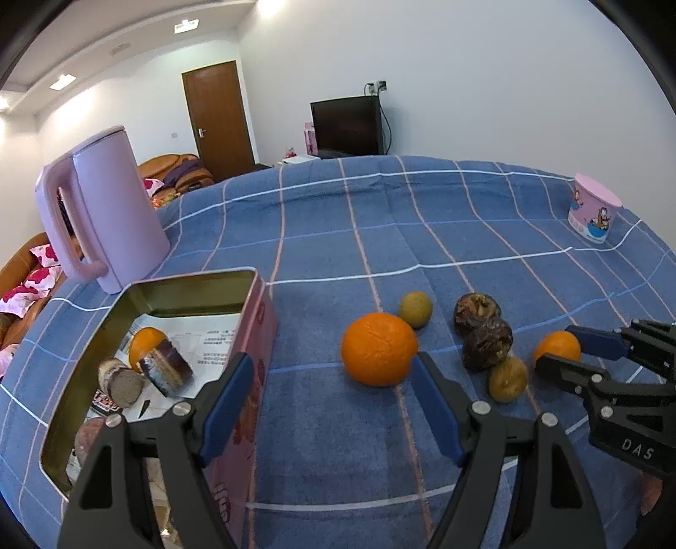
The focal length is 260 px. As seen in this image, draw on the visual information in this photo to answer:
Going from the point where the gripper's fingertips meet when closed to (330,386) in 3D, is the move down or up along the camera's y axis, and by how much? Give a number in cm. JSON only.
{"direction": "down", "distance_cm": 2.7}

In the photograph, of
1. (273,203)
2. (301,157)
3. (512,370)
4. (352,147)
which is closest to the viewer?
(512,370)

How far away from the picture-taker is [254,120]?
10.884ft

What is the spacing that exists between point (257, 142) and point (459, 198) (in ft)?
13.847

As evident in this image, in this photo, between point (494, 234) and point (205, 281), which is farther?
point (494, 234)

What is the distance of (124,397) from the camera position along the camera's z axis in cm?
13.5

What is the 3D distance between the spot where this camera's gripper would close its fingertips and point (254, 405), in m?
0.057

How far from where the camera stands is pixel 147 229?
0.289m

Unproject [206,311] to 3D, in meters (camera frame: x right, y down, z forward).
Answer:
(-0.115, 0.021, 0.219)

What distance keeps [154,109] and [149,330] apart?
4289 millimetres

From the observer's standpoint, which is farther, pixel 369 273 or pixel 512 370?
pixel 369 273

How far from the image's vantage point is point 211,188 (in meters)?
0.363

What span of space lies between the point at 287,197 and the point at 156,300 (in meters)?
0.217

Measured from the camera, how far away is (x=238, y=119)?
3.327 metres

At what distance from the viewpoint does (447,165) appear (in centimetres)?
33.0

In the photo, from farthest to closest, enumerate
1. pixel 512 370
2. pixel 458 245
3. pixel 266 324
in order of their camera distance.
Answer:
pixel 458 245
pixel 266 324
pixel 512 370

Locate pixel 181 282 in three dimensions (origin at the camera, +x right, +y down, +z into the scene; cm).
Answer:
(-12.6, -0.5, 19.4)

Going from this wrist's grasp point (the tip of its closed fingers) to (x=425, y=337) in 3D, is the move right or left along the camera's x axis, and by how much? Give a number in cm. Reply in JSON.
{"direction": "right", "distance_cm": 6.8}

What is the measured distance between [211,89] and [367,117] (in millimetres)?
3253

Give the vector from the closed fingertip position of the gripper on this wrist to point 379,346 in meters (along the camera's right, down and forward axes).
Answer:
(0.027, -0.003, 0.008)

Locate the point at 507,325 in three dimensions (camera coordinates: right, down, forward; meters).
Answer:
(0.110, 0.023, 0.132)

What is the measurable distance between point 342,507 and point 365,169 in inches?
14.68

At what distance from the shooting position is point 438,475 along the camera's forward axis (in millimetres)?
101

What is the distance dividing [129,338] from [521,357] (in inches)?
13.18

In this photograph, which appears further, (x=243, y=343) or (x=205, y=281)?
(x=205, y=281)

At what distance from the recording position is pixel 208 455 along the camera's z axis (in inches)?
2.26

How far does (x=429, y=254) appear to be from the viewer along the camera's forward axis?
25.1 cm
